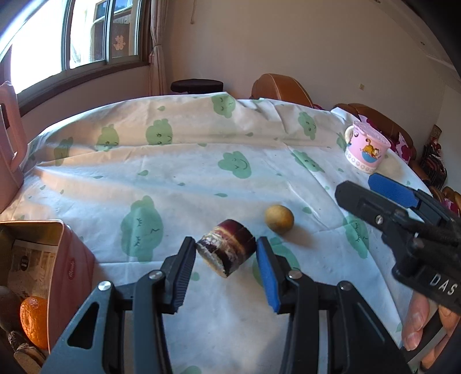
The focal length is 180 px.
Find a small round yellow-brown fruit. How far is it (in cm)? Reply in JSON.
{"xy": [279, 221], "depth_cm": 15.4}
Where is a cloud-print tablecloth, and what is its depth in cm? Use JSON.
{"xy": [179, 178], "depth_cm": 20.7}
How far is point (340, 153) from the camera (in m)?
0.323
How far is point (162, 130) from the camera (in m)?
0.255
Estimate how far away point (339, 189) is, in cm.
9.9
